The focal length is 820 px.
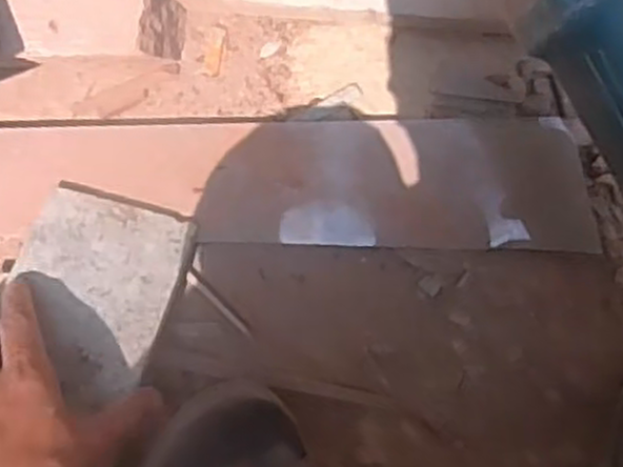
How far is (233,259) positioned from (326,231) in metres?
0.068

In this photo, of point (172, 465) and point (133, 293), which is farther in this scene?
point (133, 293)

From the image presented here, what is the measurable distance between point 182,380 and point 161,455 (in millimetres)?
100

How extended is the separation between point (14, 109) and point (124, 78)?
3.28 inches

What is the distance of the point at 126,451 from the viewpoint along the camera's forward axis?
53.8 centimetres

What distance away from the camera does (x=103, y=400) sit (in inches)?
20.31

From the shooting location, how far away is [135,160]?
0.562 meters

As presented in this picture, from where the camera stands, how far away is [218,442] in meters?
0.484

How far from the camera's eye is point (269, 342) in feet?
1.903

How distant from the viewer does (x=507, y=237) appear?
0.557m

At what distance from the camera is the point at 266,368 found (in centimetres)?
58.0

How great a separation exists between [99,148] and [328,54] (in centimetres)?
16.9

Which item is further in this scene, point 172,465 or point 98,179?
point 98,179

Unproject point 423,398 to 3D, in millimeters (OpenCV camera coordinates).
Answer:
(76, 108, 562)

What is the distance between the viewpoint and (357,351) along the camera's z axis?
0.569 metres

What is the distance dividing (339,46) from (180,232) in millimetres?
165

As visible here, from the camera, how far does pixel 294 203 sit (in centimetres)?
56.6

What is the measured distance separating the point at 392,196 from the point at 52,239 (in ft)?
0.730

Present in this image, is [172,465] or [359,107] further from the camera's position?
[359,107]

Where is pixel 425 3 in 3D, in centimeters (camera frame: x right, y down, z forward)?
(6.8, -13.7, 47.3)

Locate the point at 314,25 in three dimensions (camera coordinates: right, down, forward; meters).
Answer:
(0.002, -0.144, 0.555)
